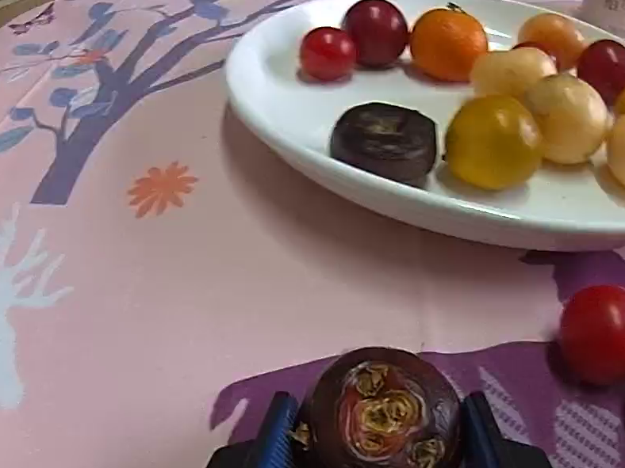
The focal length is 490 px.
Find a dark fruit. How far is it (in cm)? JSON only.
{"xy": [377, 441], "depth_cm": 10.4}
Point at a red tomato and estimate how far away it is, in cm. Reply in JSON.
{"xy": [603, 337], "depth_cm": 13.0}
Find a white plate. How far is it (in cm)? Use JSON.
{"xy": [303, 108], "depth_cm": 22.4}
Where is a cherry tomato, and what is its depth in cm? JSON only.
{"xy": [329, 55], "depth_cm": 22.9}
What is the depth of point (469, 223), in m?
0.14
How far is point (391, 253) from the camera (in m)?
0.17
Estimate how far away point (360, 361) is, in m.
0.12
